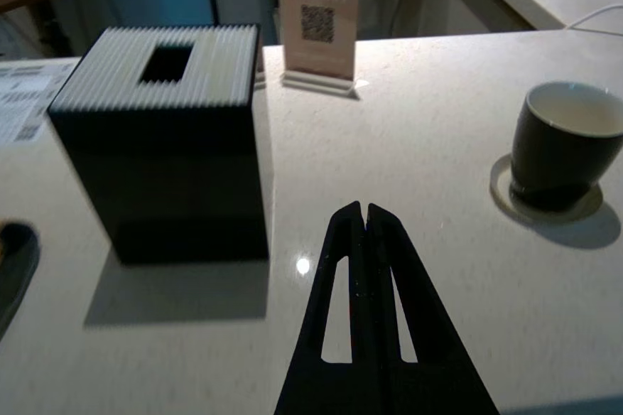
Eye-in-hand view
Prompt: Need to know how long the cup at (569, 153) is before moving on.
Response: 12.0 cm

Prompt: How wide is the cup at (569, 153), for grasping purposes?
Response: 8.6 cm

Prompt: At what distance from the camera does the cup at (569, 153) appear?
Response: 38.7 cm

